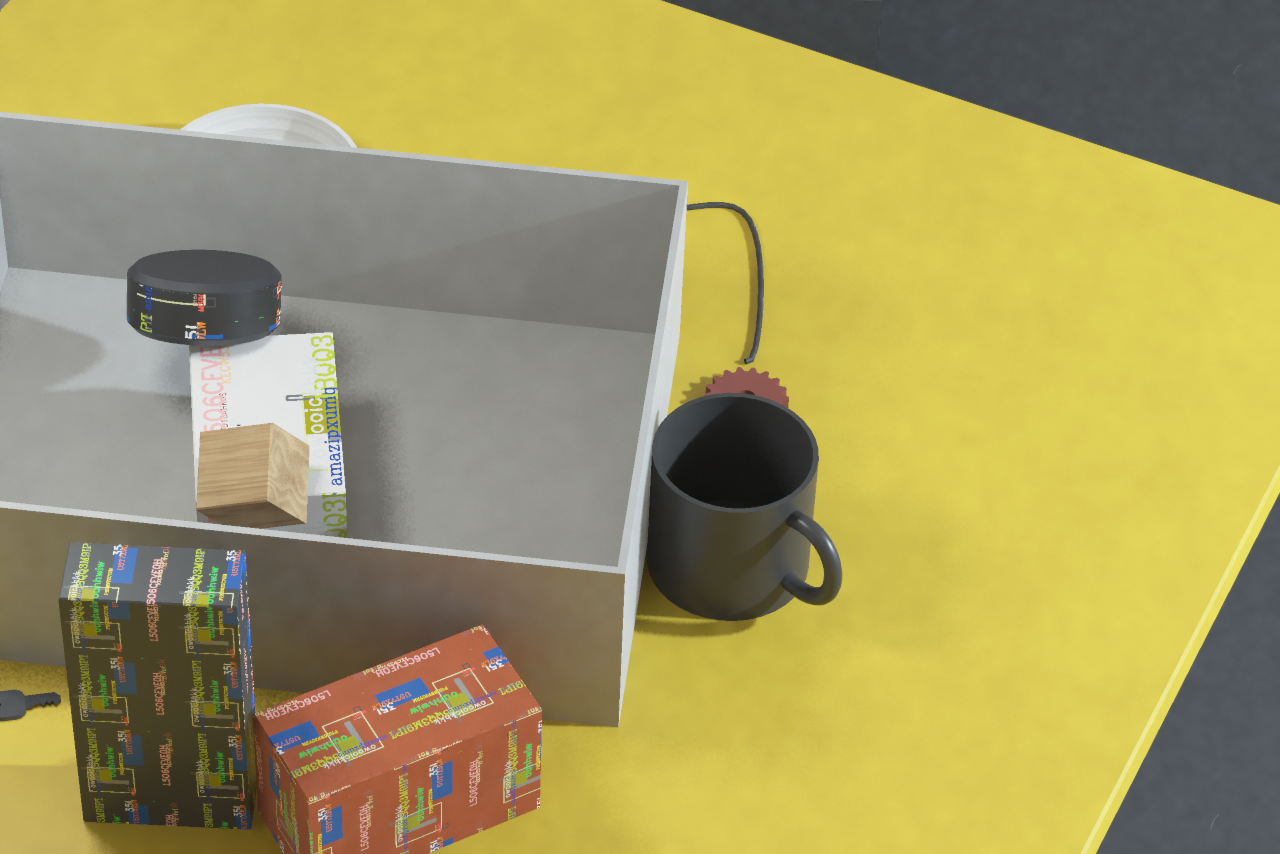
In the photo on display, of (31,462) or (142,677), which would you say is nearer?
(142,677)

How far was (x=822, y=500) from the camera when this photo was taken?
2153mm

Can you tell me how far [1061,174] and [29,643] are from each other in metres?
0.711

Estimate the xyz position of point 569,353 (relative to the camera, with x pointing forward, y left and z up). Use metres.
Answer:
(2.224, 0.041, 0.042)

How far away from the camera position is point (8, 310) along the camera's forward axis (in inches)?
87.97

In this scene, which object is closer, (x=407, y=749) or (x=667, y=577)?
(x=407, y=749)

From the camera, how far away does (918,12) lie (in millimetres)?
3559

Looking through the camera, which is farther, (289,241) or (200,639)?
(289,241)

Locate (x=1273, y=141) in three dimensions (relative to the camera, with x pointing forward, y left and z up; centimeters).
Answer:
(344.7, -56.6, 25.5)

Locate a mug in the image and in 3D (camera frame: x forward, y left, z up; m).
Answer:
(736, 543), at (2.044, -0.051, -0.062)

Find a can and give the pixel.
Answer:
(203, 297)

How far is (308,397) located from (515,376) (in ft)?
0.505

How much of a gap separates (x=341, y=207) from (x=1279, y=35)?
1572 millimetres

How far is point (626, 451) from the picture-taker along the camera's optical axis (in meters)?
2.171

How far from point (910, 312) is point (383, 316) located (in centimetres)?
30.8

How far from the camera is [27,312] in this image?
223.4 centimetres

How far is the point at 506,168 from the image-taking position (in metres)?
2.160

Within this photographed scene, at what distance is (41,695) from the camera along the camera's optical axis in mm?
2032

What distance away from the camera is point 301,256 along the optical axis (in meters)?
2.226
